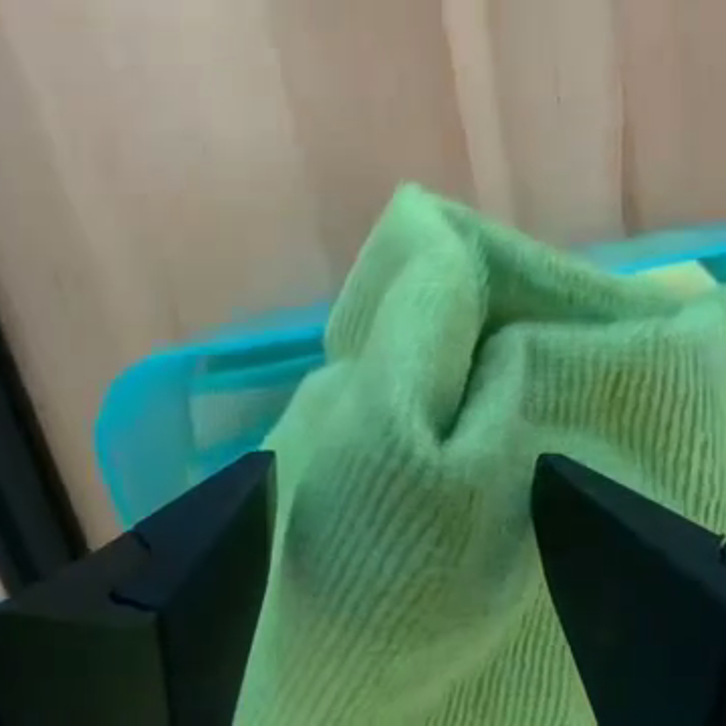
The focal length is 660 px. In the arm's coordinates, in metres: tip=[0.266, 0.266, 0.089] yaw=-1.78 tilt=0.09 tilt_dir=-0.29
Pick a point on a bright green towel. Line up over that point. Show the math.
Bright green towel: at (507, 464)
Spot straight below the gripper: (411, 483)
Offset right in the picture ≈ 0.015 m
Offset up in the picture ≈ 0.004 m
Picture right, in the arm's axes = (cos(yaw), sin(yaw)) = (cos(-1.78), sin(-1.78)) = (-0.208, -0.978)
Picture up, in the arm's axes = (-sin(yaw), cos(yaw)) = (0.978, -0.208)
Move = offset right × picture right + offset up × picture up = 0.015 × (-0.208, -0.978) + 0.004 × (0.978, -0.208) = (0.001, -0.016) m
Goal = tip + move = (0.266, 0.266) + (0.001, -0.016) = (0.267, 0.250) m
Distance to move = √(0.001² + (-0.016)²) = 0.016 m
Already lined up (within 0.02 m)? 0.016 < 0.02, so yes
